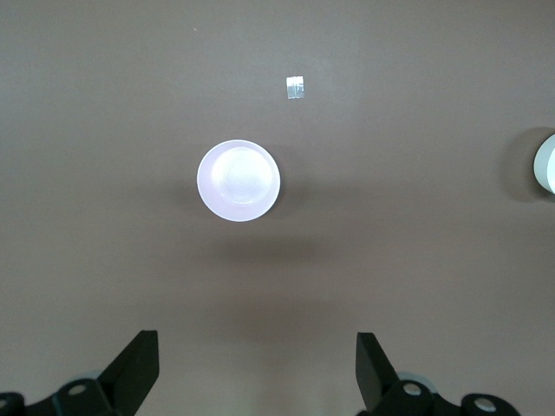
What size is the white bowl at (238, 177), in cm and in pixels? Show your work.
True size ≈ 12.3 cm
Opposite edges: (238, 139), (238, 221)
Size in the image = 221 - 139 = 82 px
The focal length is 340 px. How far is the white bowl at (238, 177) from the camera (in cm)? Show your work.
Distance = focal length × true size / size in the image = 340 × 12.3 / 82 = 51.0 cm
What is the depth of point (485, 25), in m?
0.466
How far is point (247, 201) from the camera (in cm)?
52.6
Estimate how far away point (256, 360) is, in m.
0.606
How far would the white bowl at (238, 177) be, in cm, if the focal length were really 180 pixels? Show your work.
Distance = focal length × true size / size in the image = 180 × 12.3 / 82 = 27.0 cm
